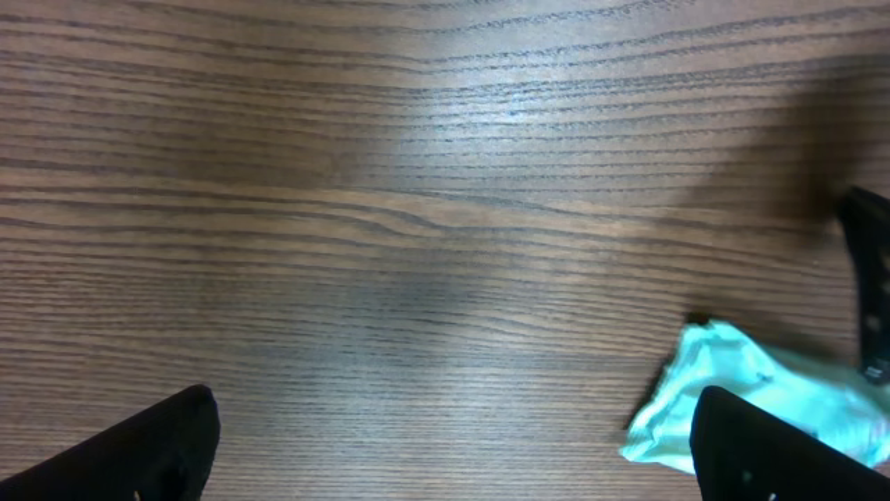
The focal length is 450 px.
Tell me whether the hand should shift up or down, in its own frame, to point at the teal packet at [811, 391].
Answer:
down
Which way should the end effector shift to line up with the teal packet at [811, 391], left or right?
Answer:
right
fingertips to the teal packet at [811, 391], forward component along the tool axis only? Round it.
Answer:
11 cm
